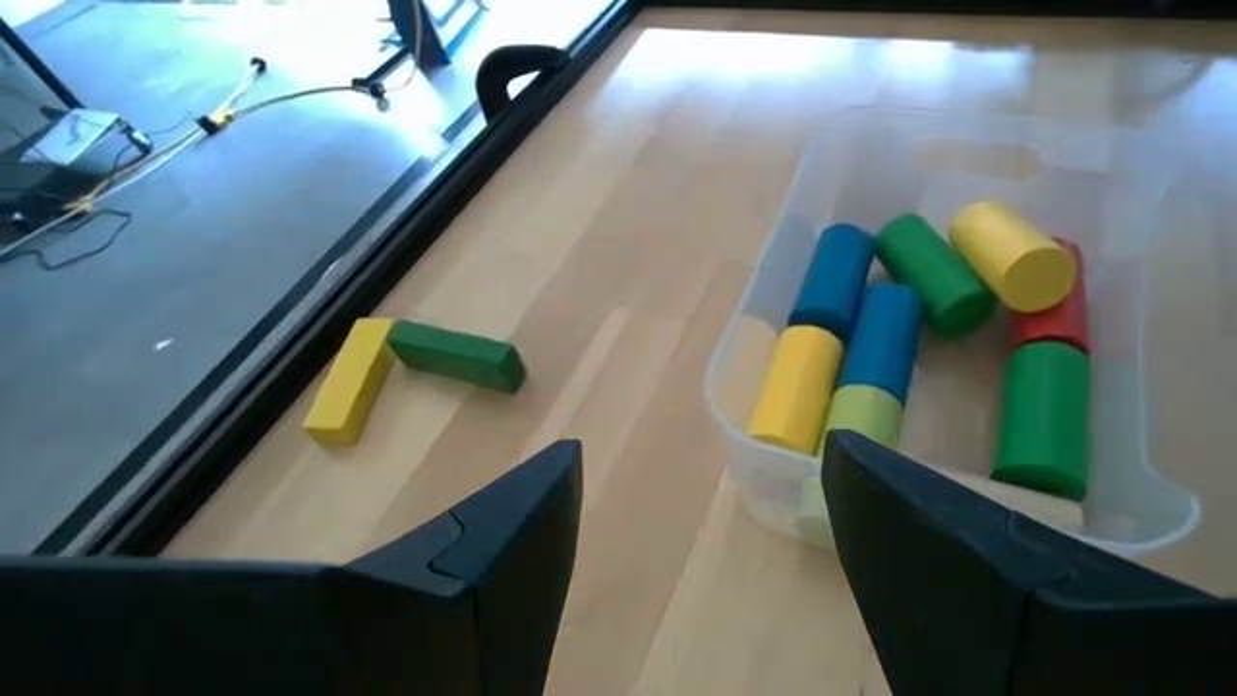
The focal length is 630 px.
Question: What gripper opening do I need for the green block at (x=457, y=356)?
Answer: approximately 26 mm

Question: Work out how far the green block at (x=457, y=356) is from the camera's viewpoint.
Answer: approximately 327 mm

